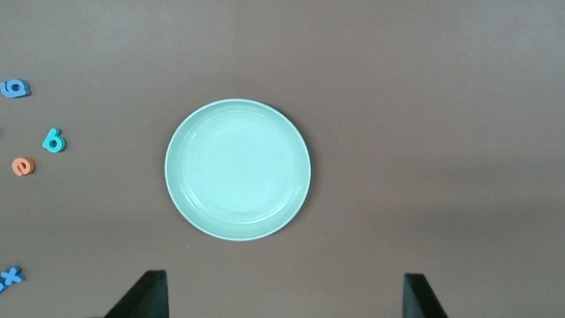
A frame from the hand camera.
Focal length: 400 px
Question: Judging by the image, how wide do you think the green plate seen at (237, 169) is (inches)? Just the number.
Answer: 7.9

